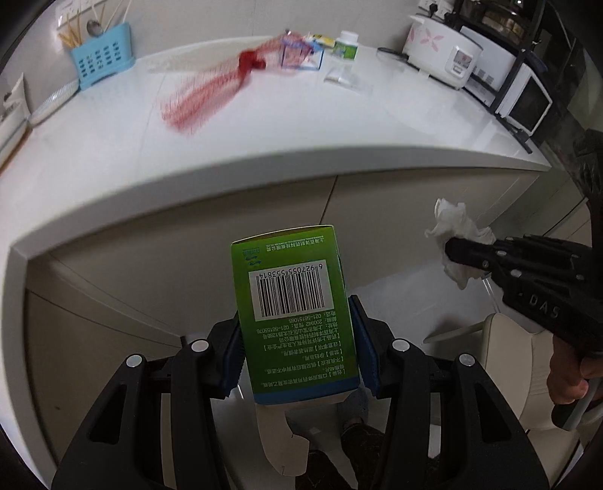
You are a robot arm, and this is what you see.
> If you measured straight from the point at [130, 147] to the point at [215, 142] with a ruler, what would you get?
A. 4.6 centimeters
B. 9.5 centimeters
B.
> For this photo, is the point at [420, 80] or the point at [259, 360] closer to the camera?
A. the point at [259, 360]
B. the point at [420, 80]
A.
> Determine the distance from the point at [324, 393] to the point at [327, 311].
A. 5.7 centimeters
B. 3.6 centimeters
B.
> What's the camera's distance to the point at [315, 107]?
A. 38.4 centimeters
B. 13.5 centimeters
C. 22.8 centimeters
D. 8.0 centimeters
C.
> What's the distance from my viewpoint to the point at [324, 393]?
A. 8.4 centimeters
B. 16.9 centimeters
A.
> Is the gap between the camera and the point at [215, 142] smaller than 10 centimeters?
A. No
B. Yes
A.
> From the camera, how far is the point at [327, 311]?
A. 9.2 centimeters
B. 6.0 centimeters
C. 14.2 centimeters
D. 3.9 centimeters
A.
> Depth reading at the point at [130, 147]?
A. 16.9 centimeters
B. 28.5 centimeters
A.
